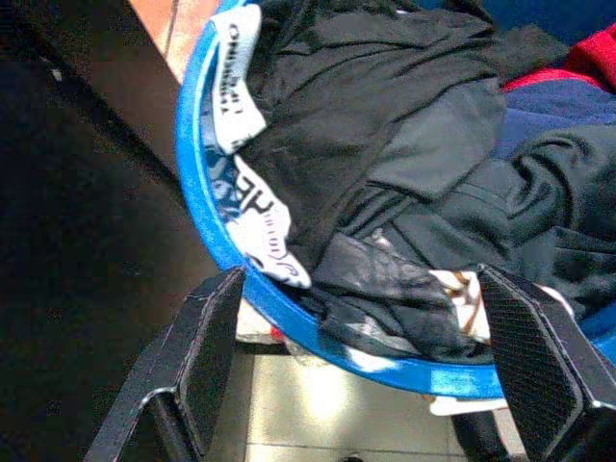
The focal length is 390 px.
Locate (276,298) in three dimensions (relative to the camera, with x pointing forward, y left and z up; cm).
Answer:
(19.9, 1.7, -3.2)

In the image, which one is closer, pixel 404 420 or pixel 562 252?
pixel 562 252

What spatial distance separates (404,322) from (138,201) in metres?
0.225

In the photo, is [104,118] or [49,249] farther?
[104,118]

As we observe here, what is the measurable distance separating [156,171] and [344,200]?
19.8 cm

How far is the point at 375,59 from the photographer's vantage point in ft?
0.780

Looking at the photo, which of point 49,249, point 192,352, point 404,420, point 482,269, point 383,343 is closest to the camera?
point 192,352

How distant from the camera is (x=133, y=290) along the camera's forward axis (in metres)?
0.294

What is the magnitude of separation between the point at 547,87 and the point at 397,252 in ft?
0.540

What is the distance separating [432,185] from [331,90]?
0.086m

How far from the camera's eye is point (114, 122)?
273 millimetres

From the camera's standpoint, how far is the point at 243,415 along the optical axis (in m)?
0.633

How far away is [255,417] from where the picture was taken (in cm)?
65.7

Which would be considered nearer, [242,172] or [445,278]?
[445,278]

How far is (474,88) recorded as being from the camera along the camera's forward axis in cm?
22.9

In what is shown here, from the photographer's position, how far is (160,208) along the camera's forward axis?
0.335 meters

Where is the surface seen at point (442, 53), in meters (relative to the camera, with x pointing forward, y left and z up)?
(0.245, -0.084, 0.117)

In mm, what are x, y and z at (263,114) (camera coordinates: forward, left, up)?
(239, 29, 75)

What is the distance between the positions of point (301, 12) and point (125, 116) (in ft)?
0.489

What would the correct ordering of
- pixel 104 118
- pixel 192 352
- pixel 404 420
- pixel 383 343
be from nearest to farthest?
pixel 192 352, pixel 383 343, pixel 104 118, pixel 404 420

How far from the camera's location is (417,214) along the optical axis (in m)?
0.202

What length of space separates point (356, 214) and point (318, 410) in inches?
21.60

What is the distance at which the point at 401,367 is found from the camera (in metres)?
0.181
